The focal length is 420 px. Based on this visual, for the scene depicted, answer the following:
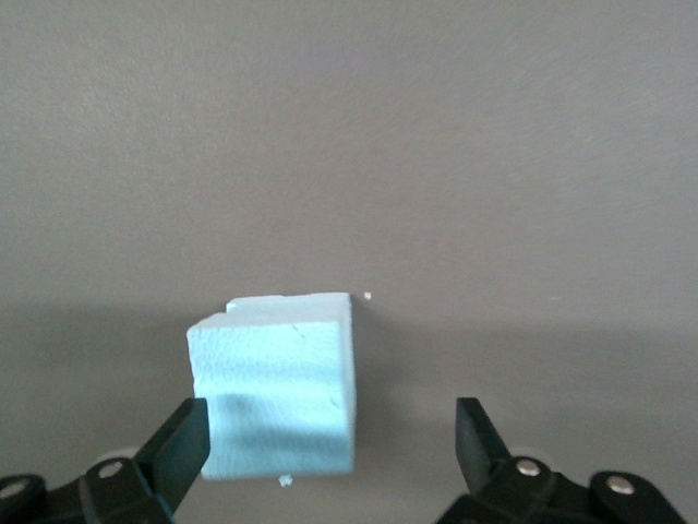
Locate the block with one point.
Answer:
(281, 388)

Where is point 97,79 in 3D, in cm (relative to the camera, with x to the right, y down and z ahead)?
(-12.7, -9.2, 20.9)

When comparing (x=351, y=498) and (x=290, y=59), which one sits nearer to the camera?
(x=290, y=59)

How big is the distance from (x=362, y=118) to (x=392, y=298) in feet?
0.305

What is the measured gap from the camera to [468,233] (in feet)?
0.717

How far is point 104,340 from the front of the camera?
0.221m

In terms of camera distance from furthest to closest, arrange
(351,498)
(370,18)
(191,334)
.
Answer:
1. (351,498)
2. (370,18)
3. (191,334)

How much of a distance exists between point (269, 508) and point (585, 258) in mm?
218

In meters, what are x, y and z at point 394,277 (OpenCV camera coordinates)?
(0.022, 0.007, 0.220)

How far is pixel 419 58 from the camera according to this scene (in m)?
0.210

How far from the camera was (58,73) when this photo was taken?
0.682ft

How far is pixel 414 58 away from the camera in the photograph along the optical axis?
8.25 inches

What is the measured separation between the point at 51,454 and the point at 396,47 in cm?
28.1

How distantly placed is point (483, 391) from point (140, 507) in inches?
7.22

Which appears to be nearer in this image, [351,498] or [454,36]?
[454,36]

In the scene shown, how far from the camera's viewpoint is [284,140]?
213 millimetres

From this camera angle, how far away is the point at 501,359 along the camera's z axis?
22.6 cm

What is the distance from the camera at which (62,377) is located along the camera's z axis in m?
0.223
